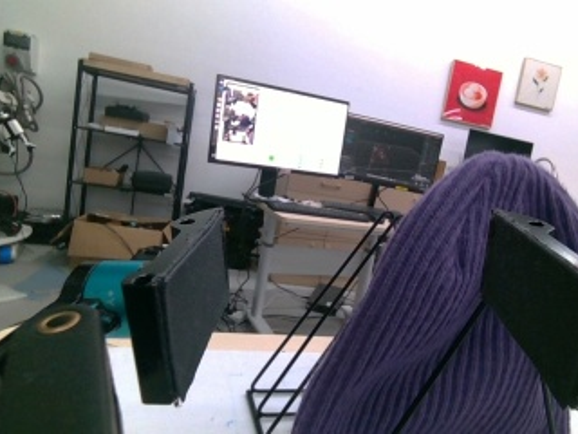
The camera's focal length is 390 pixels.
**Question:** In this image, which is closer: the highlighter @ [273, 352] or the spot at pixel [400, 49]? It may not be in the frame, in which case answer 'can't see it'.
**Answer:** can't see it

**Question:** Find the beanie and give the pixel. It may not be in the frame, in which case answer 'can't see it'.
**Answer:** [439, 272]

